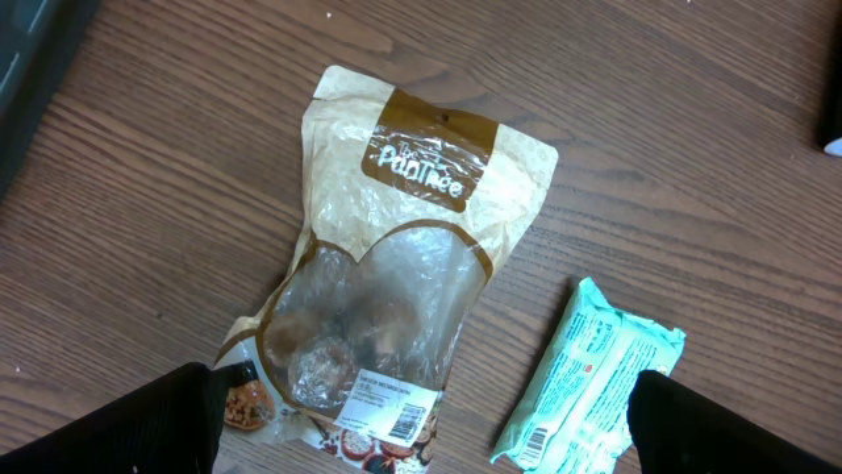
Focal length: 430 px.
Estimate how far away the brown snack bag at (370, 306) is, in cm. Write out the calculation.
True span ~ 20.9 cm
Endpoints: (320, 448), (441, 109)
Apparent span = sqrt((441 - 320)**2 + (448 - 109)**2) = 360 px
Depth = focal length * true span / apparent span = 430 * 20.9 / 360 = 25.0 cm
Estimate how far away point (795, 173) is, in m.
0.293
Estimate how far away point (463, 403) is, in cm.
27.7
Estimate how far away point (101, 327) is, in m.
0.259
